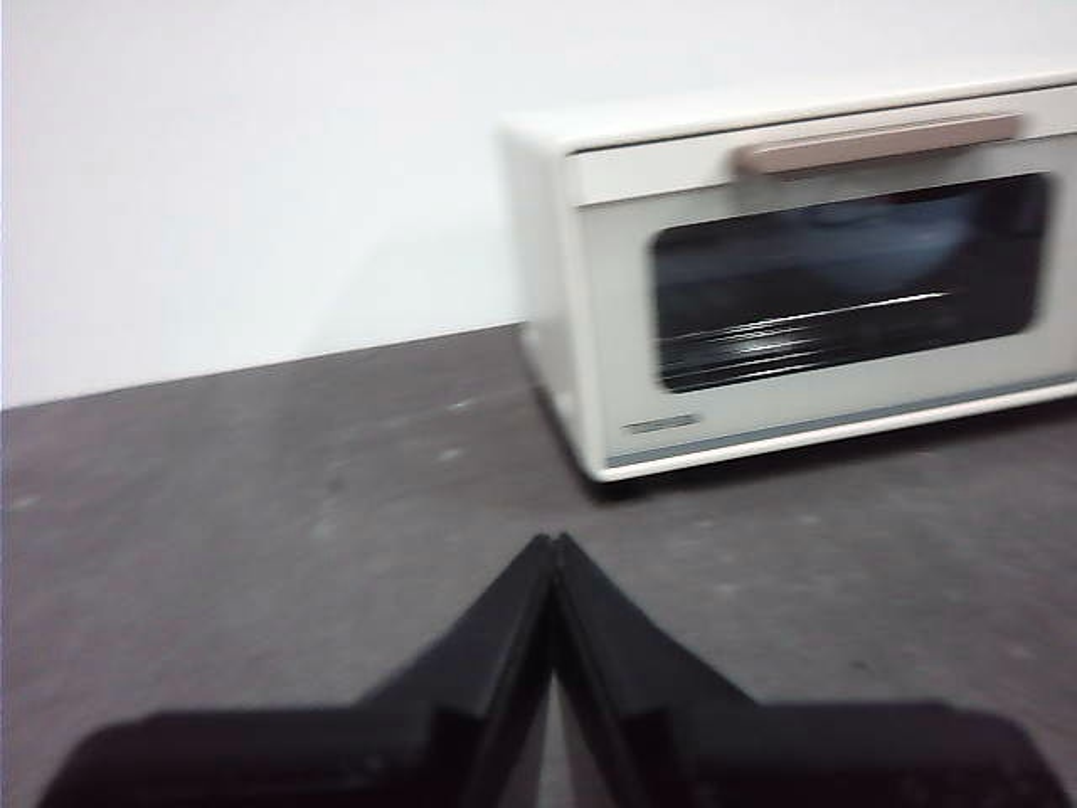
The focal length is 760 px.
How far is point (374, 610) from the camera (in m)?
0.378
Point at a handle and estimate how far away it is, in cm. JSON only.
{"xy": [929, 135], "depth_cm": 34.8}
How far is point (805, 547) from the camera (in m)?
0.389
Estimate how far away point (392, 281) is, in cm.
71.8
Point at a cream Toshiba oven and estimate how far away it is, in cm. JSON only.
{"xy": [850, 315], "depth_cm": 40.9}
